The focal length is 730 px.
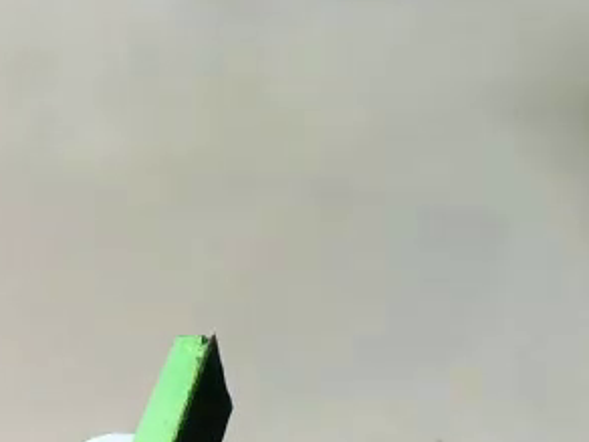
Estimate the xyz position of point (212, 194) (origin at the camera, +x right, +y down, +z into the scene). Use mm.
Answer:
(-46, -14, 407)

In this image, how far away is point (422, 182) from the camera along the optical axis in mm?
371

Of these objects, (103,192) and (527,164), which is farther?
(103,192)

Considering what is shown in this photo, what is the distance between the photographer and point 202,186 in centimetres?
41.4

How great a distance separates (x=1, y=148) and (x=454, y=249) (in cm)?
32.9

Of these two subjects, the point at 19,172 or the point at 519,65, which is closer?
the point at 519,65

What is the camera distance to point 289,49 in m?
0.47

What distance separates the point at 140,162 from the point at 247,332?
14.6 centimetres

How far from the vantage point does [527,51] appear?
40.7 centimetres

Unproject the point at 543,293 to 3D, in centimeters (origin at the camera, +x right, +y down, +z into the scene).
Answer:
(11.1, 3.4, 31.6)

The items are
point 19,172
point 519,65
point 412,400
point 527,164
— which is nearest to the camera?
point 412,400

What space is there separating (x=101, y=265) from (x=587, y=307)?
25.5cm

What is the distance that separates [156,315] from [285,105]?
149 millimetres

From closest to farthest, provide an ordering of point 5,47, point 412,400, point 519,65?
point 412,400
point 519,65
point 5,47

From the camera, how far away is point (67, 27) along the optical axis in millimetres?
562

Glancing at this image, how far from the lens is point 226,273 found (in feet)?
1.22

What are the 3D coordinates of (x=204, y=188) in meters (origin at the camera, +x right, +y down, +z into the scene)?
(-0.051, -0.018, 0.412)

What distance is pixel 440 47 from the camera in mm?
429

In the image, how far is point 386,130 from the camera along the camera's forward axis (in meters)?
0.40

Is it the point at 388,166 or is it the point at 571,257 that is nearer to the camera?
the point at 571,257

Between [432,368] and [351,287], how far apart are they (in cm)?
5.8

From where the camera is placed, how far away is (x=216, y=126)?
441 millimetres

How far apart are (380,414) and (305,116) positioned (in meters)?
0.19
